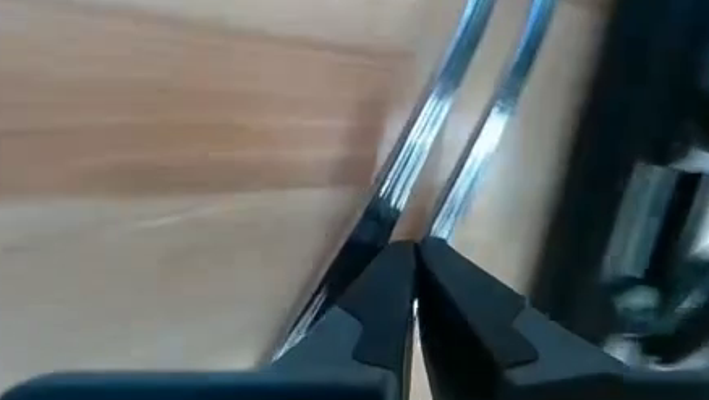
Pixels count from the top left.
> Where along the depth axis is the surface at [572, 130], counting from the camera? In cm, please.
13.8 cm
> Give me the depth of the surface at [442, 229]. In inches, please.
4.5 in
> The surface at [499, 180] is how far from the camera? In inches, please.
4.9 in
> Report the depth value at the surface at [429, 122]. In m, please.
0.099 m
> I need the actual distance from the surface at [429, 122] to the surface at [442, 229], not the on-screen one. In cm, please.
2.6 cm
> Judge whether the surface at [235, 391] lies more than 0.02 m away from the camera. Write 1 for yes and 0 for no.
1
